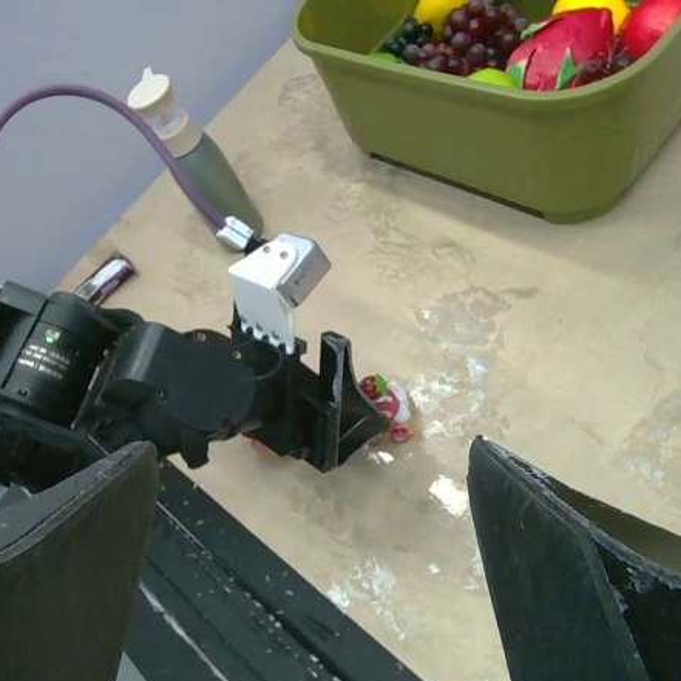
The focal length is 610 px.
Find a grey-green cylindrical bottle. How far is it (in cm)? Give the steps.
Pixel: (190, 145)
Endpoints: (140, 82), (262, 228)
Size in pixels = √((262 − 140)² + (228 − 82)²) = 190 px
Physical size ≈ 20.5 cm
Distance = focal length × physical size ÷ size in pixels = 610 × 20.5 ÷ 190 = 65.8 cm
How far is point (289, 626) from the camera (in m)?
0.500
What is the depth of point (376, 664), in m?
0.464
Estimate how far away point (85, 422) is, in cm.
34.0
